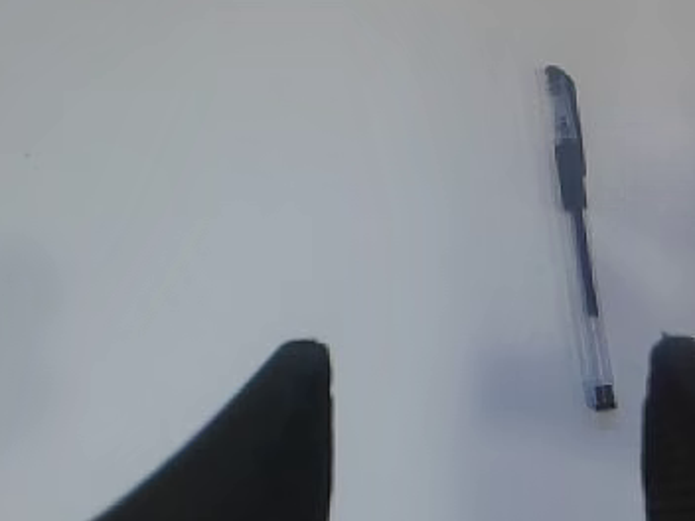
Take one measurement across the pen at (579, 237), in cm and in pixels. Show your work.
Real size ≈ 14.9 cm
Edge pixels: (559, 70), (601, 411)
Size in pixels = sqrt((601 - 559)^2 + (411 - 70)^2) = 344 px
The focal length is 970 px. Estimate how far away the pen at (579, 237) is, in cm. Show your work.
Distance = focal length * real size / size in pixels = 970 * 14.9 / 344 = 42.0 cm
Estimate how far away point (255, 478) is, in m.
0.09
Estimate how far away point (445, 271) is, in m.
0.40
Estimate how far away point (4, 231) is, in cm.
37.4
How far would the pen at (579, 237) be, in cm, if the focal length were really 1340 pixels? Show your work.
Distance = focal length * real size / size in pixels = 1340 * 14.9 / 344 = 58.0 cm
